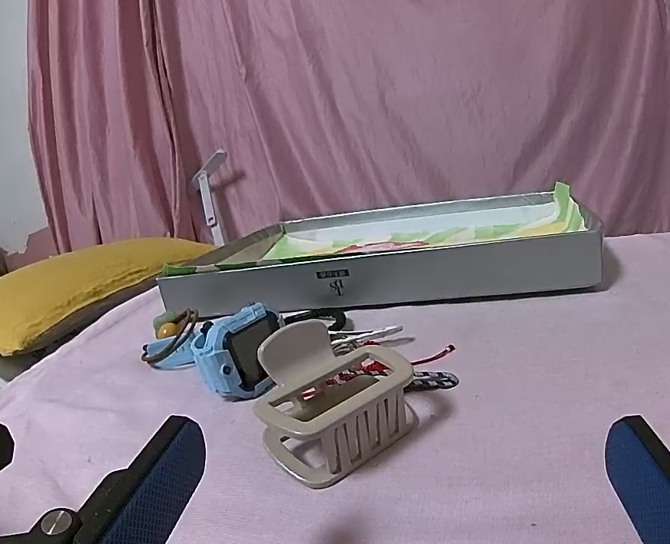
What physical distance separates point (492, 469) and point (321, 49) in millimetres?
1424

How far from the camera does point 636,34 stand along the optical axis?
3.220 feet

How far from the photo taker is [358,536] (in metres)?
0.127

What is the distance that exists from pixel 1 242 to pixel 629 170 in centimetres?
299.5

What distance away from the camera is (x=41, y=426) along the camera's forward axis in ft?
0.746

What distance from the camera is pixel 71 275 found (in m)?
0.726

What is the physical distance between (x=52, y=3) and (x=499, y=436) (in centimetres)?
226.0

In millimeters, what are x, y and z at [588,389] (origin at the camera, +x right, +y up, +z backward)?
(101, -48, -167)

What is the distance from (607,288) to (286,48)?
1367mm

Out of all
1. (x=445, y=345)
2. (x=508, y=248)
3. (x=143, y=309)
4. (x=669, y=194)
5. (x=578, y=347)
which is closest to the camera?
(x=578, y=347)

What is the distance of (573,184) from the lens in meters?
1.184

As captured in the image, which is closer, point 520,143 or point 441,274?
point 441,274

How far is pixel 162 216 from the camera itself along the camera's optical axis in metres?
1.672

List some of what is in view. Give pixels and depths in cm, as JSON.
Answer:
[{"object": "pink cloth", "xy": [629, 383], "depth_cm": 16.2}, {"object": "grey shallow box", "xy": [398, 273], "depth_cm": 29.8}, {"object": "blue watch", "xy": [233, 354], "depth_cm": 22.6}]

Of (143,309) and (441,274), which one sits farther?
(143,309)

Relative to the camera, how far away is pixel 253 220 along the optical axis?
1.576 meters

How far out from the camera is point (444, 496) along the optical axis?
135 millimetres

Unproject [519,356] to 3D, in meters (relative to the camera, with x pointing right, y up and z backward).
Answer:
(0.086, -0.040, -0.208)
